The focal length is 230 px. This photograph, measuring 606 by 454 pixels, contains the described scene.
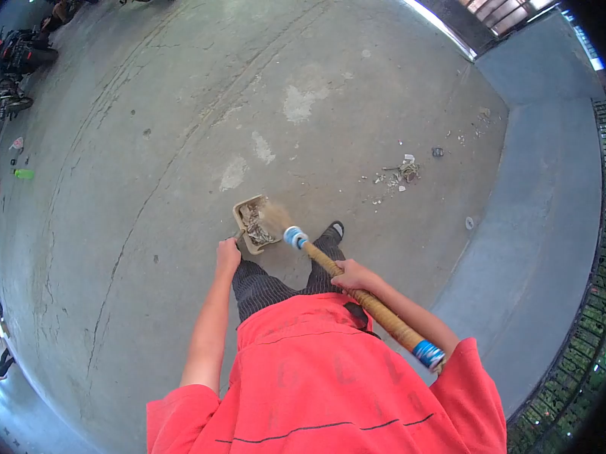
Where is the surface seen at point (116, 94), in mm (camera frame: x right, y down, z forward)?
(-1352, -1007, 1093)

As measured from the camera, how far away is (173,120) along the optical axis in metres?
1.168

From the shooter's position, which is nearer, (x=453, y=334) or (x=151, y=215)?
(x=453, y=334)

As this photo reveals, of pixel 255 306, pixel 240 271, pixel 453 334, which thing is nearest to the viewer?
pixel 453 334

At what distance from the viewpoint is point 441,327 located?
34.7cm

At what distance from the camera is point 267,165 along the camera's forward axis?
1.254 meters

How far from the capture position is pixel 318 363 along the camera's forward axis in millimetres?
282

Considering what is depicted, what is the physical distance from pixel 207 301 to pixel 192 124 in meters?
1.184

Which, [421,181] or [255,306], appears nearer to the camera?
[255,306]

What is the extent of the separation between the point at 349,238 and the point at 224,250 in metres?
0.945

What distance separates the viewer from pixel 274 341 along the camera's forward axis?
373 millimetres

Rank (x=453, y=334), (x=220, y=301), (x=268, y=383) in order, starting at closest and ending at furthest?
(x=268, y=383) → (x=453, y=334) → (x=220, y=301)

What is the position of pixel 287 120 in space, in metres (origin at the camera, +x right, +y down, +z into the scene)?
(-0.082, -0.615, 1.250)

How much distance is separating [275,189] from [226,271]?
806mm

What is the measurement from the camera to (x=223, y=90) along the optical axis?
3.933 feet

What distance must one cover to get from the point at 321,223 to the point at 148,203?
108.0cm

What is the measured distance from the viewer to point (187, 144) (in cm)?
121.1

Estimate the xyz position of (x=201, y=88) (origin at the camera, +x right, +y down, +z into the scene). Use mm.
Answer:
(-617, -884, 1174)

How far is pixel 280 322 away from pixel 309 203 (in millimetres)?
921

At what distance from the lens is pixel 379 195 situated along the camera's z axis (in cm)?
133.9

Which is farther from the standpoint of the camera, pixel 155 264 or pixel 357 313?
pixel 155 264

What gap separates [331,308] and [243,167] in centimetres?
100.7

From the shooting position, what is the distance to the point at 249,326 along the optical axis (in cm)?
52.0
